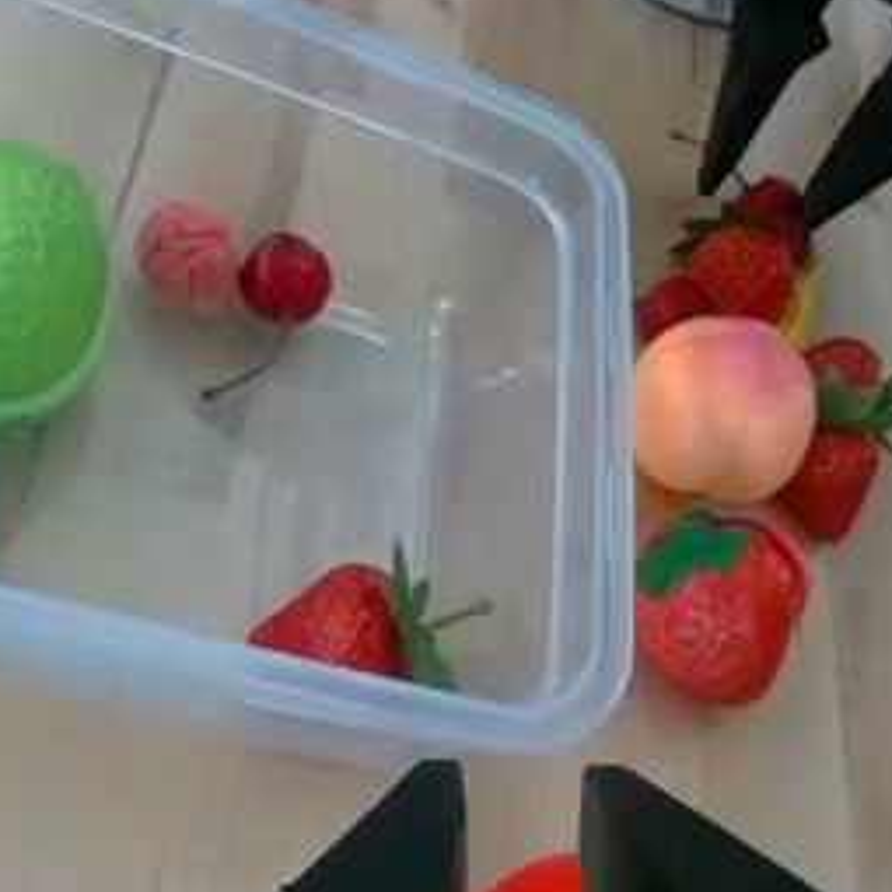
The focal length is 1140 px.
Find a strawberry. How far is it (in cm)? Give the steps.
Pixel: (718, 561)
Edges: (724, 508), (724, 704)
Size in the image = 704 - 508 = 196 px
True size ≈ 4.9 cm
Distance = focal length × true size / size in the image = 1140 × 4.9 / 196 = 28.5 cm
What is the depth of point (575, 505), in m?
0.228
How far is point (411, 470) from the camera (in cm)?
29.7
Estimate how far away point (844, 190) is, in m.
0.378
